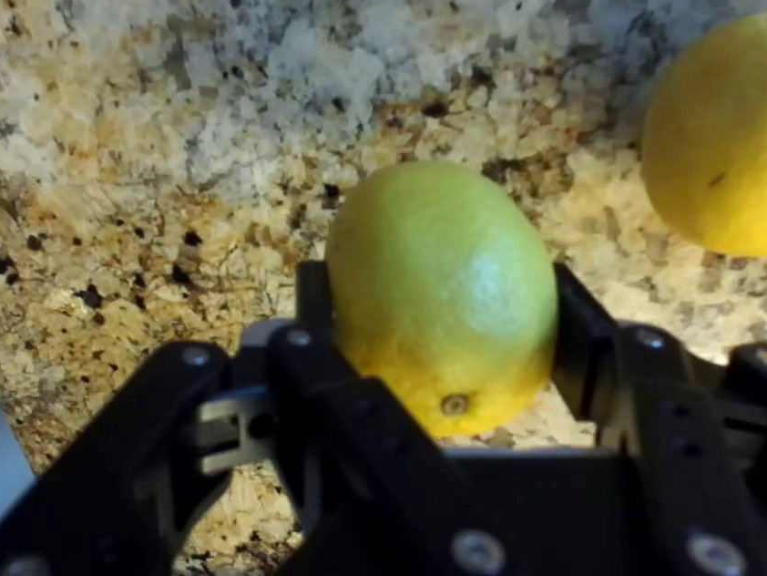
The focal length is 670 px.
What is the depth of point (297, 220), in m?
0.247
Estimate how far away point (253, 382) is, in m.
0.119
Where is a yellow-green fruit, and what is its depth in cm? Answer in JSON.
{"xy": [436, 255], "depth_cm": 13.9}
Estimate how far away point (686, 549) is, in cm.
7.0
